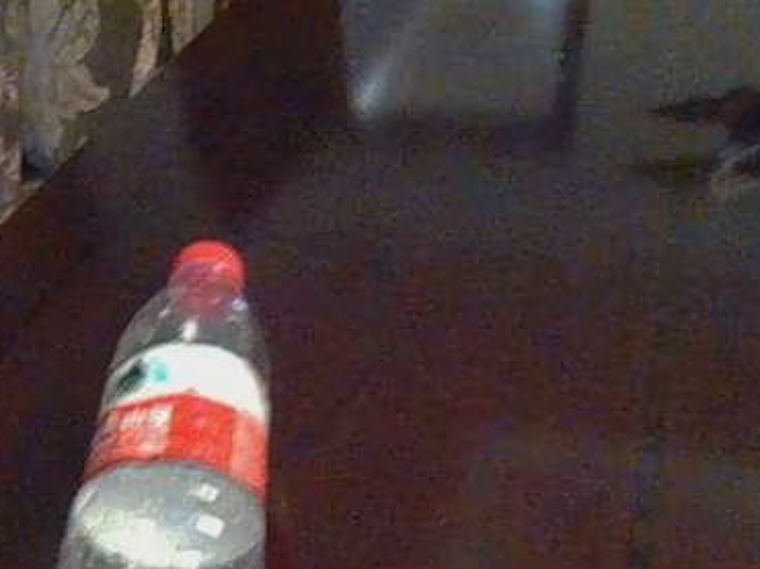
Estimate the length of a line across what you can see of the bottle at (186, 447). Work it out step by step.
Physical size ≈ 5.6 cm
Opposite edges: (98, 433), (266, 461)
Size in pixels = √((266 − 98)² + (461 − 433)²) = 170 px
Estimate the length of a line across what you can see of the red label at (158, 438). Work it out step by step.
Physical size ≈ 5.7 cm
Opposite edges: (96, 433), (266, 448)
Size in pixels = √((266 − 96)² + (448 − 433)²) = 171 px
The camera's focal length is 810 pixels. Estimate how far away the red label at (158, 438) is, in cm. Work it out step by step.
Distance from the camera = focal length × physical size / size in pixels = 810 × 5.7 / 171 = 27.0 cm
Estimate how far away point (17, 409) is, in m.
0.38
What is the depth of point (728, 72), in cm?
52.0
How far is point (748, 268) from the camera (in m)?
0.38
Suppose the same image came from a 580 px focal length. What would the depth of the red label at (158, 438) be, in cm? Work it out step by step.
Distance from the camera = focal length × physical size / size in pixels = 580 × 5.7 / 171 = 19.3 cm
